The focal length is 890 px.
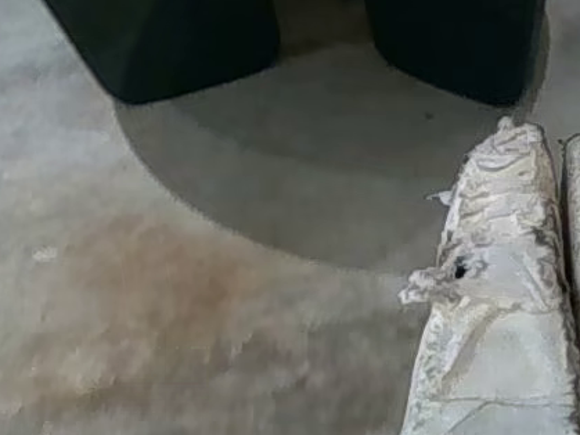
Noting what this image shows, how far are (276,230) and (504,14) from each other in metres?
0.361

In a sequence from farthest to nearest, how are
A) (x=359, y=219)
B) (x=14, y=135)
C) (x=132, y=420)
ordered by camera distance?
(x=14, y=135)
(x=359, y=219)
(x=132, y=420)

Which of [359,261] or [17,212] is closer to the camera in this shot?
[359,261]

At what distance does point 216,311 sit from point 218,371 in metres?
0.079

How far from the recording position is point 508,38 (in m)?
1.027

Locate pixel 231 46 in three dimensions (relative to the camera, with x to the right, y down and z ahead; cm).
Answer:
(-7.2, -22.7, 123.1)

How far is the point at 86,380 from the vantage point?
0.956 meters

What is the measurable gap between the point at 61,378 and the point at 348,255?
0.313 m

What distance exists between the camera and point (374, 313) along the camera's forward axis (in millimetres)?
926

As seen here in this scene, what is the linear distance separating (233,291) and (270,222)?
0.105 metres

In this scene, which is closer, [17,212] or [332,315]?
[332,315]

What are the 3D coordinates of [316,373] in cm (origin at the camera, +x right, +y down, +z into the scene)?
(2.8, 15.3, 89.2)

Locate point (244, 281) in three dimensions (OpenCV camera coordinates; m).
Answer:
(-0.045, 0.070, 1.000)

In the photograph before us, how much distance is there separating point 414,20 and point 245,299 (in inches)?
16.39

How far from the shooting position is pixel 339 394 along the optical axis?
2.845 ft

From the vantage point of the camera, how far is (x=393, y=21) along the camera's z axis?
115.4 cm

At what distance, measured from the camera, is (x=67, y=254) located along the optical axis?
1.093 metres

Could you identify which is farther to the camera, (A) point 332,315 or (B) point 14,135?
(B) point 14,135

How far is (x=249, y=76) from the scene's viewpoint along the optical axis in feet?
4.169

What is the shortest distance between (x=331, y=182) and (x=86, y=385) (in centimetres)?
35.1

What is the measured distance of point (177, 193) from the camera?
3.702ft

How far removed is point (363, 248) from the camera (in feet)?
3.259

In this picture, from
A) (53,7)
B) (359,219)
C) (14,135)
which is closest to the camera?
(359,219)
